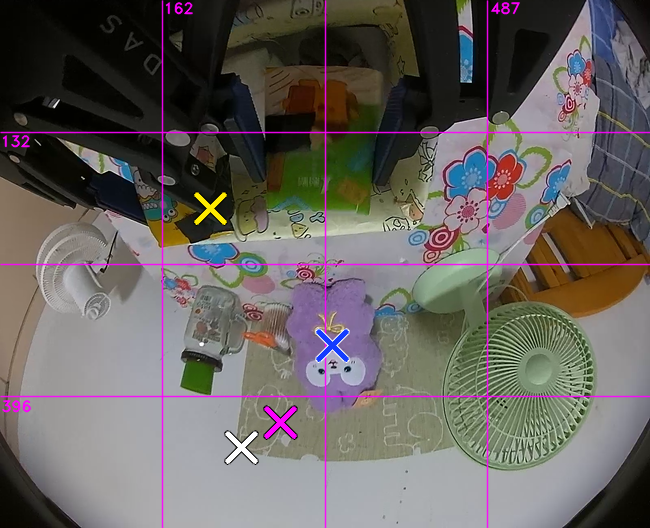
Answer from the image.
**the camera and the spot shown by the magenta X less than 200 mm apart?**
No.

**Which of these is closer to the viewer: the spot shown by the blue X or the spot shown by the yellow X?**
spot shown by the yellow X

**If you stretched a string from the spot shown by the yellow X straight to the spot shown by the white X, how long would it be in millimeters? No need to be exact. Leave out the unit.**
456

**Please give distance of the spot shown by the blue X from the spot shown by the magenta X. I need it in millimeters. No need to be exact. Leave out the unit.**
196

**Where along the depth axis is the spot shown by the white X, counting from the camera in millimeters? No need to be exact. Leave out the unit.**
325

